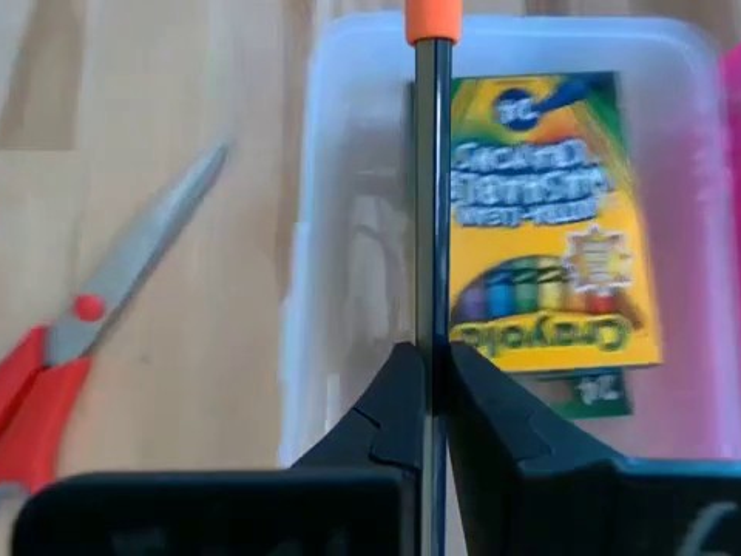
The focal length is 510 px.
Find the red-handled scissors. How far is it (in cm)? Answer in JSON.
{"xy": [11, 410], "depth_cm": 17.3}
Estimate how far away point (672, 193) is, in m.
0.171
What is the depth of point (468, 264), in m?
0.155
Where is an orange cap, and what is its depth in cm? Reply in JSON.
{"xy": [443, 28], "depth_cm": 9.0}
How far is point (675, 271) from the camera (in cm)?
17.0
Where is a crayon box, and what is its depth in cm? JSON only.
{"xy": [550, 267], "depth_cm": 15.4}
